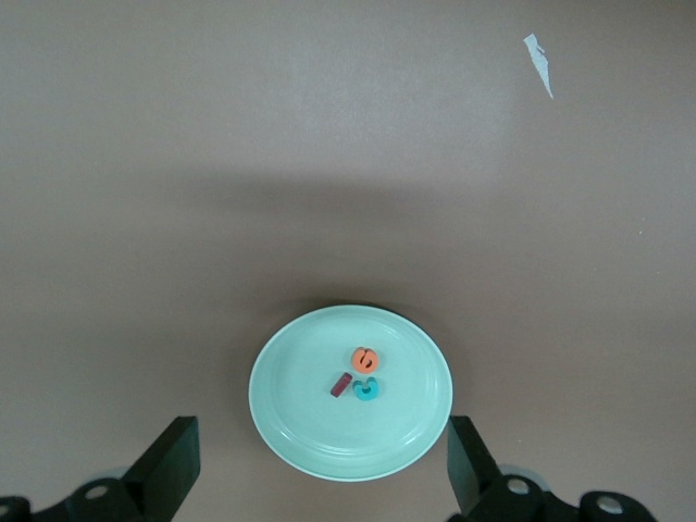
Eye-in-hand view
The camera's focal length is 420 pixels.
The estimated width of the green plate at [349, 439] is 0.195 m.
